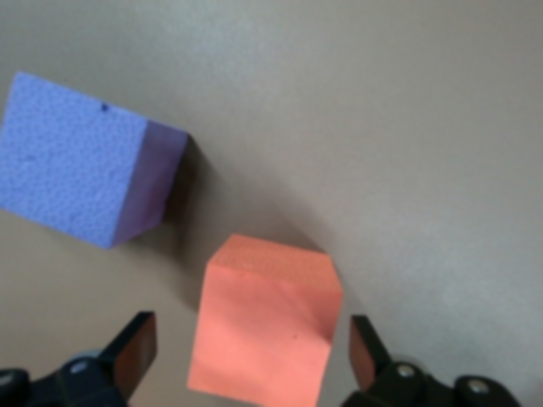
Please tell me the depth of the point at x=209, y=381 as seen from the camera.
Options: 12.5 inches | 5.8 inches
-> 5.8 inches
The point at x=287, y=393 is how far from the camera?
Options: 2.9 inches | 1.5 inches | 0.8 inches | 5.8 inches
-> 5.8 inches
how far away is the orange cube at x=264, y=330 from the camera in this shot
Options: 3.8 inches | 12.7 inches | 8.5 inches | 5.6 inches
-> 5.6 inches
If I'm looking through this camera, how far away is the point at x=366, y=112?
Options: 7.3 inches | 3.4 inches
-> 7.3 inches
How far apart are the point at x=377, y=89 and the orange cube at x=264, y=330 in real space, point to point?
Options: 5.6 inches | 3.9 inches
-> 5.6 inches
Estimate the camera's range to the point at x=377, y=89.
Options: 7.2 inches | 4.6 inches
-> 7.2 inches
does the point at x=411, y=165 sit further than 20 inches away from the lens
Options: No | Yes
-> No
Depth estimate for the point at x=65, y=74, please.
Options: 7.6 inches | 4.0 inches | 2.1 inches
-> 7.6 inches
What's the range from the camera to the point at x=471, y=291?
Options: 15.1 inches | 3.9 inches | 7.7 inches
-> 7.7 inches
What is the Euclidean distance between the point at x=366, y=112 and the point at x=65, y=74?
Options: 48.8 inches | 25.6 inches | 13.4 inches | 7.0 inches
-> 7.0 inches
